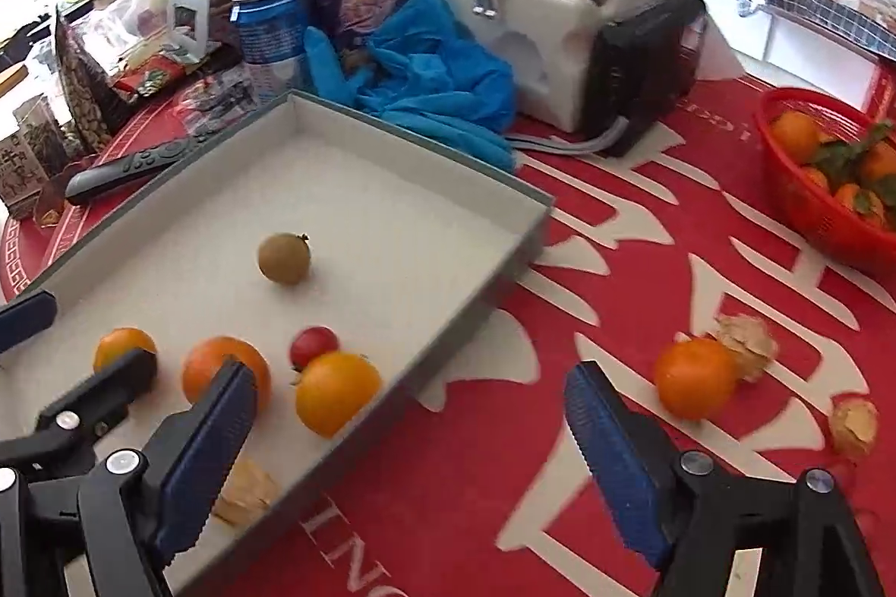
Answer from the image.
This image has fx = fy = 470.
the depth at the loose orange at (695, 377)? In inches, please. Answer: Roughly 5.9 in from the viewpoint.
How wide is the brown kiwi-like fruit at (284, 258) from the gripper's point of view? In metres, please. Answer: It measures about 0.027 m.
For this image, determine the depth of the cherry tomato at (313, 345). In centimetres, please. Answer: About 19.1 cm.
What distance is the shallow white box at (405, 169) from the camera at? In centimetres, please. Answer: Somewhere near 28.2 cm.
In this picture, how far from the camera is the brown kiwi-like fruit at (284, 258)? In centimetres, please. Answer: Close to 22.6 cm.
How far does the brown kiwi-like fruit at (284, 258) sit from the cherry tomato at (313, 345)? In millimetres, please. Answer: Just about 54 mm.
